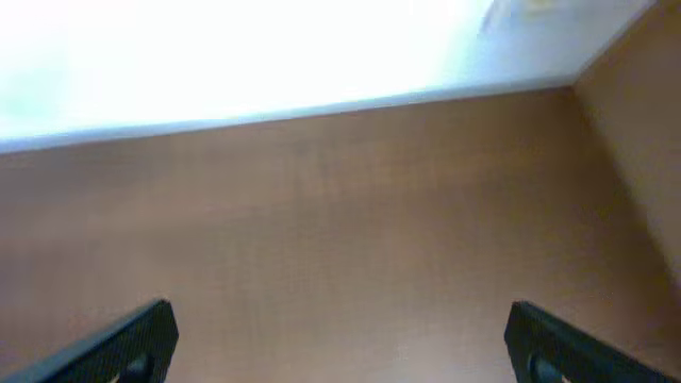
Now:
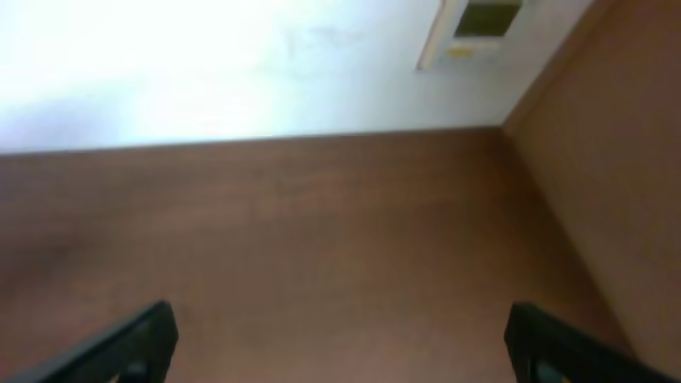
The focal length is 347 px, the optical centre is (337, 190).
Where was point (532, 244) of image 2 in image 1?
[600, 227]
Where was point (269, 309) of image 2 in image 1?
[318, 301]
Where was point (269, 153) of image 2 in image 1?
[309, 127]
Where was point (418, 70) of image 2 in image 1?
[485, 27]
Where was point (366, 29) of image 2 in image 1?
out of view
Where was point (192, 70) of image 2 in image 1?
[221, 45]
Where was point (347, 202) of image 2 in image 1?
[395, 182]
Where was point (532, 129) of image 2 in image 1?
[614, 88]
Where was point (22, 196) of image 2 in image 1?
[67, 184]
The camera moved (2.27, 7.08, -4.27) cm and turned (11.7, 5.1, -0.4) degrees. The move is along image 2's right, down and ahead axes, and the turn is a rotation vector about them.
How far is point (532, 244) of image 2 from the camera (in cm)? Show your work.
Same point in image 1: (600, 227)
Lens distortion: small
With the camera's turn undone = (600, 227) rotated by (-11.7, -5.1, 0.4) degrees = (564, 298)
Shift in y = 298 - 244 = 54 px
Pixels from centre = 298 - 190 = 108 px
Depth = (focal length * move down - pixels from centre * move ahead) / shift = (347 * 7.08 - 108 * (-4.27)) / 54 = (2456.76 - (-461.16)) / 54 = 2917.92 / 54 = 54.0 cm
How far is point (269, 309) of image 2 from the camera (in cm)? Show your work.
Same point in image 1: (318, 301)
Lens distortion: small
With the camera's turn undone = (318, 301) rotated by (-11.7, -5.1, 0.4) degrees = (282, 387)
Shift in y = 387 - 309 = 78 px
Pixels from centre = 387 - 190 = 197 px
Depth = (focal length * move down - pixels from centre * move ahead) / shift = (347 * 7.08 - 197 * (-4.27)) / 78 = (2456.76 - (-841.19)) / 78 = 3297.95 / 78 = 42.3 cm
